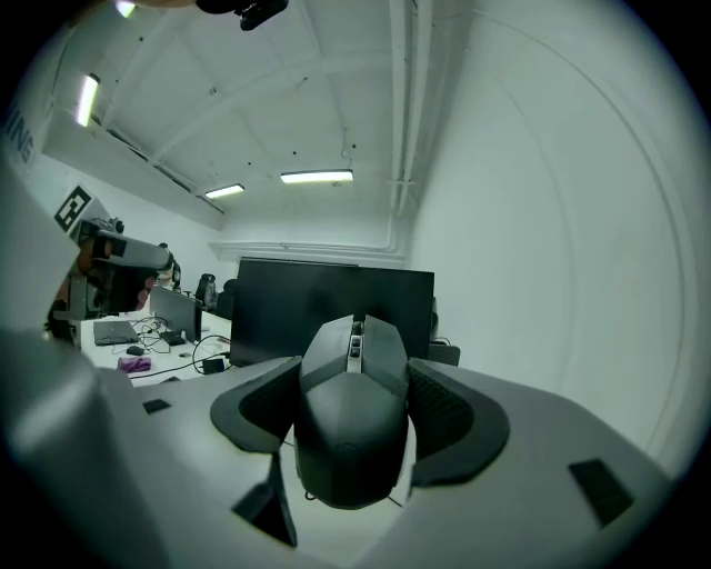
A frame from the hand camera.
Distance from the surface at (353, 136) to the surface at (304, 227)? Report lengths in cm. 224.2 cm
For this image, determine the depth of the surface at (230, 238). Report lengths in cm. 426.5 cm
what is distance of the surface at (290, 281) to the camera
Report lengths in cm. 46.9 cm
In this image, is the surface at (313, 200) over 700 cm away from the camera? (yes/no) no
